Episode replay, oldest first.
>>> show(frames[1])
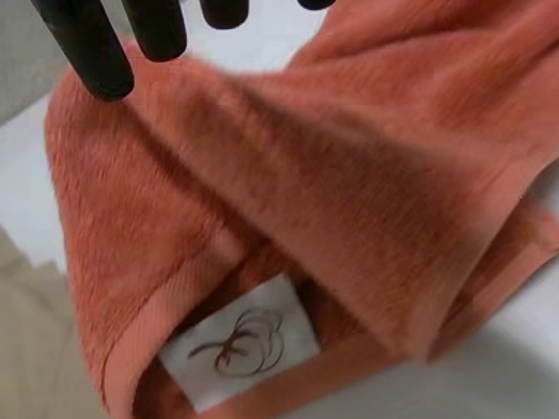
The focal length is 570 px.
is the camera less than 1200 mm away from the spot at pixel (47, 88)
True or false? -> True.
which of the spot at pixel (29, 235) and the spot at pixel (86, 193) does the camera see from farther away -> The spot at pixel (29, 235).
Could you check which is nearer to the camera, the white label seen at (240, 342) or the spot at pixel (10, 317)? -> The white label seen at (240, 342).
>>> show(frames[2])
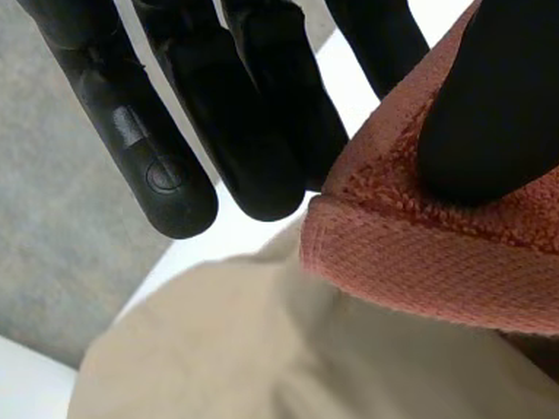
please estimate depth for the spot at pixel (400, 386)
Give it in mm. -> 167 mm.
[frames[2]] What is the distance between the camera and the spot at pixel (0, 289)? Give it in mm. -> 631 mm.
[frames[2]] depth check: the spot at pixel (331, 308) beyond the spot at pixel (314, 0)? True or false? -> False.
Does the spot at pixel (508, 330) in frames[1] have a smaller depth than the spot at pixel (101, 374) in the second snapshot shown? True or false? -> True.
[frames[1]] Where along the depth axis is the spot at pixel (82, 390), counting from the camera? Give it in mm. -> 229 mm.
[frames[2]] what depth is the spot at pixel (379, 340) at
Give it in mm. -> 179 mm.
